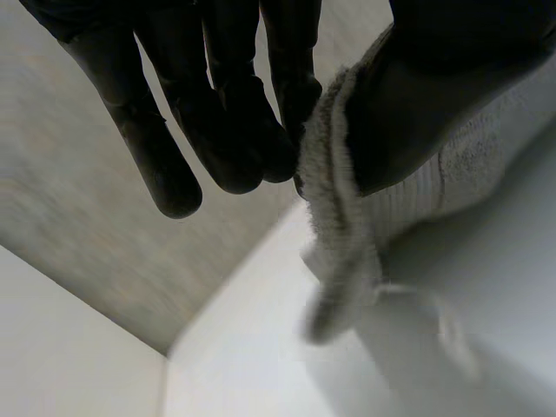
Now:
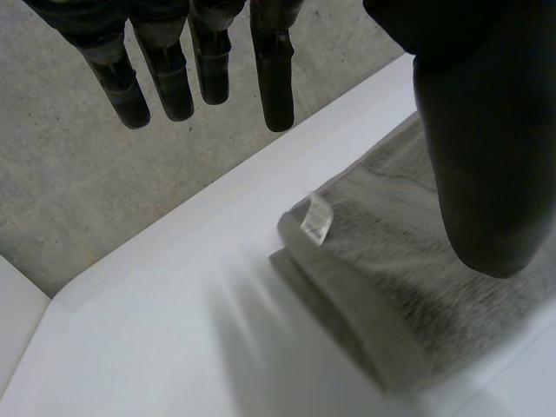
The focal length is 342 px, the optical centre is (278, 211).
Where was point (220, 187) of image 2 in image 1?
[288, 223]
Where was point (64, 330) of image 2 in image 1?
[190, 382]
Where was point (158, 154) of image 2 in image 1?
[227, 207]
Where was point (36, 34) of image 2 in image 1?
[112, 137]
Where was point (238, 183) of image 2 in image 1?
[304, 215]
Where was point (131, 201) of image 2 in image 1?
[213, 255]
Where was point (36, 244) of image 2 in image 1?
[145, 311]
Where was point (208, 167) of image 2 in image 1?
[272, 207]
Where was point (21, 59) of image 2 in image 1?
[105, 160]
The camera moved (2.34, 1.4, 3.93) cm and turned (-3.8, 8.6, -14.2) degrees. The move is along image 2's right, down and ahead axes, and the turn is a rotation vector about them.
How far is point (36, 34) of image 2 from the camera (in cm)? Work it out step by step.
In image 1: (112, 137)
Lens distortion: small
With the camera's turn undone = (112, 137) rotated by (3.8, -8.6, 14.2) degrees = (69, 56)
Disparity in x = 69 - 36 = 33 px
Pixels from centre = 69 - 278 = -209 px
Depth = (focal length * move right - pixels from centre * move ahead) / disparity = (342 * 2.34 - (-209) * 3.93) / 33 = (800.28 - (-821.37)) / 33 = 1621.65 / 33 = 49.1 cm
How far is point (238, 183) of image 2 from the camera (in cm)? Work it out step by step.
In image 1: (304, 215)
Lens distortion: small
With the camera's turn undone = (304, 215) rotated by (3.8, -8.6, 14.2) degrees = (254, 192)
Disparity in x = 254 - 238 = 16 px
Pixels from centre = 254 - 278 = -24 px
Depth = (focal length * move right - pixels from centre * move ahead) / disparity = (342 * 2.34 - (-24) * 3.93) / 16 = (800.28 - (-94.32)) / 16 = 894.6 / 16 = 55.9 cm
